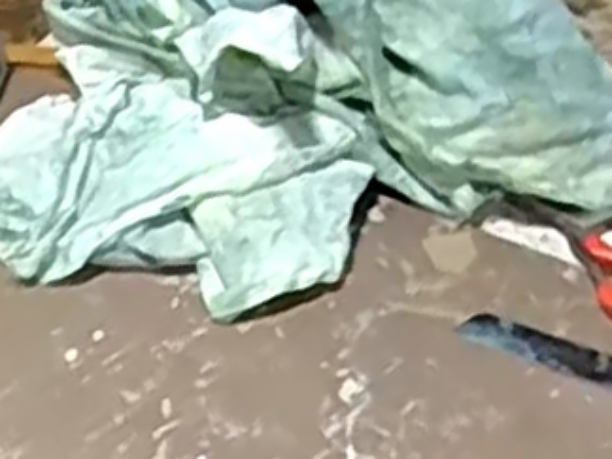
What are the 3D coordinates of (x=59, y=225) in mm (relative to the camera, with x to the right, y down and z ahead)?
(-109, -2, 562)

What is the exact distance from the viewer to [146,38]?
2.019ft

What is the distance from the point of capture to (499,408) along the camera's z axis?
1.747 ft

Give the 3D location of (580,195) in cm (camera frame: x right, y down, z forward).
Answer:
(13.3, -1.6, 61.4)

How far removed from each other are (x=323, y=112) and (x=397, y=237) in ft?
0.226

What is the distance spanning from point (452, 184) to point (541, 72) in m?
0.067

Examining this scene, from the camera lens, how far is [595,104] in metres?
0.600

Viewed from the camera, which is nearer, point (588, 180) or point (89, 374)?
point (89, 374)

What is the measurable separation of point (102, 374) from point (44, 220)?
7.6 centimetres

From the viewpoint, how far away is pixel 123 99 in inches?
23.48

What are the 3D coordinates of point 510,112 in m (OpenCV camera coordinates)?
(0.094, -0.054, 0.582)

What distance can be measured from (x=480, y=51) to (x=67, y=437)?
0.251 metres

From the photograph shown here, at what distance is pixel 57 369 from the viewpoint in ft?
1.770

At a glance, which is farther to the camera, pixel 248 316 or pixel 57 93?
pixel 57 93

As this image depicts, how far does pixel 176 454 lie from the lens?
1.693ft

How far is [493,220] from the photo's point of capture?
25.03 inches

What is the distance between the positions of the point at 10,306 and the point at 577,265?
0.869ft

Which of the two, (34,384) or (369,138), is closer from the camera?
(34,384)

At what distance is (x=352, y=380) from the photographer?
543 mm

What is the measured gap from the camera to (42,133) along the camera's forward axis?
0.620 metres

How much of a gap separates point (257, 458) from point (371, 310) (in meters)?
0.090
